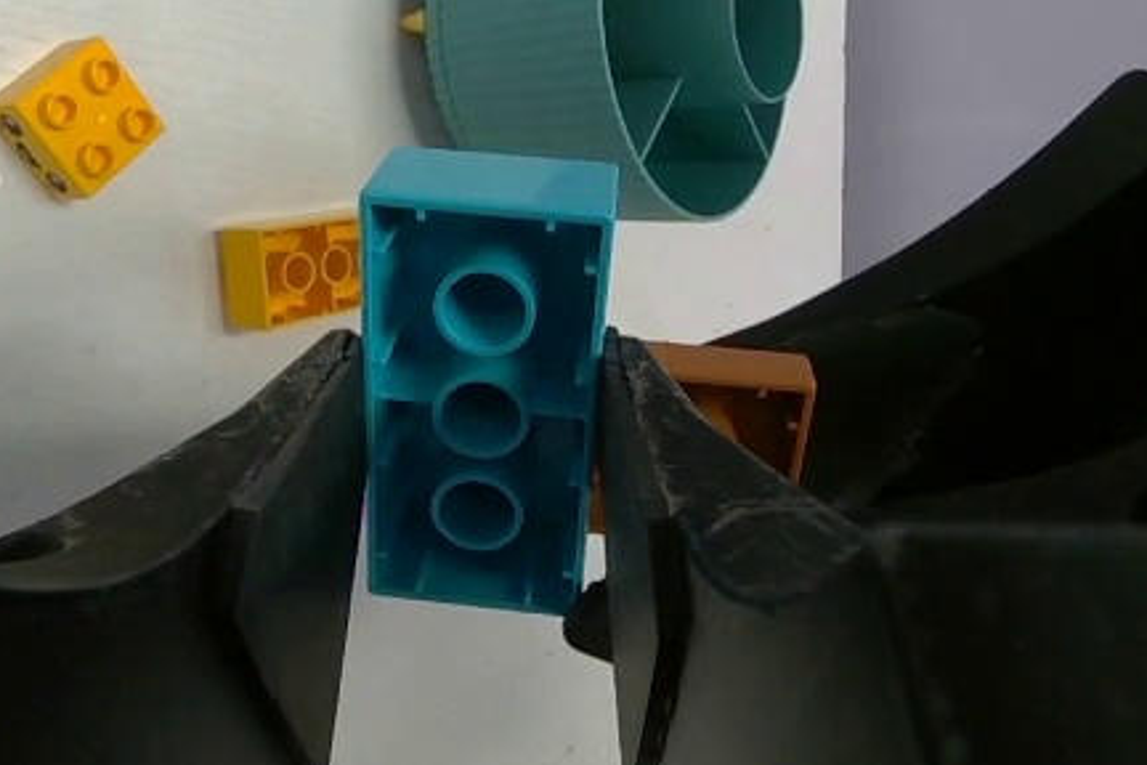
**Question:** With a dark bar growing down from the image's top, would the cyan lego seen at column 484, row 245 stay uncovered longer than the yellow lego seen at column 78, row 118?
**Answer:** Yes.

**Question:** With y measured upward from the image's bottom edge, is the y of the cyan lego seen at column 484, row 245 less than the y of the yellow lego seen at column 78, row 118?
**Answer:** Yes.

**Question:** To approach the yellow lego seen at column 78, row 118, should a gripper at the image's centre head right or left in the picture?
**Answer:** Left.

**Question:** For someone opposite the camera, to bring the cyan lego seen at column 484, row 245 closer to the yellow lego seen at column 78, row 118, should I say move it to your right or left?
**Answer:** Right.

